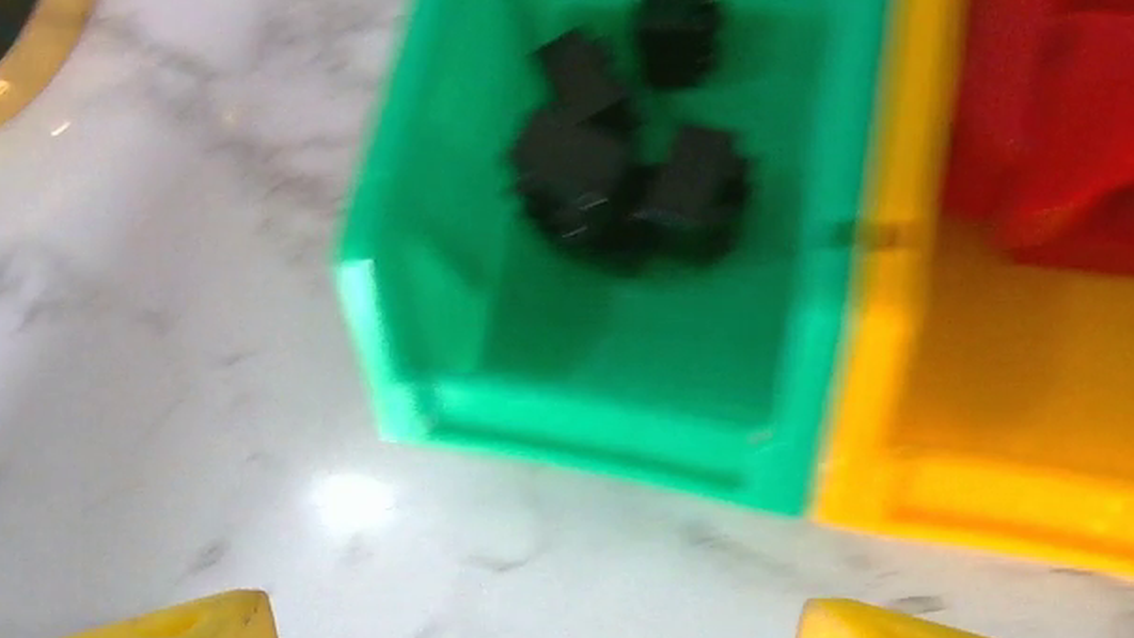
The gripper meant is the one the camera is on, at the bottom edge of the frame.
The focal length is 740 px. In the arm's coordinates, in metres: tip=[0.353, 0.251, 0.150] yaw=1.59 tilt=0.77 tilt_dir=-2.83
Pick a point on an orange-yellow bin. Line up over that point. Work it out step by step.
Orange-yellow bin: pixel (984, 494)
Spot straight below the gripper: (661, 603)
Gap right in the image ~ 0.077 m
Gap up in the image ~ 0.025 m
Image right, in the arm's axes = (cos(yaw), sin(yaw)) = (cos(1.59), sin(1.59)) = (-0.019, 1.000)
Image up, in the arm's axes = (-sin(yaw), cos(yaw)) = (-1.000, -0.019)
Move = gap right * image right + gap up * image up = 0.077 * (-0.019, 1.000) + 0.025 * (-1.000, -0.019) = (-0.026, 0.077) m
Goal = tip + move = (0.353, 0.251) + (-0.026, 0.077) = (0.327, 0.328) m
Distance to move = sqrt((-0.026)**2 + 0.077**2) = 0.081 m
Lined up to begin with (within 0.02 m)? 0.081 >= 0.02, so no
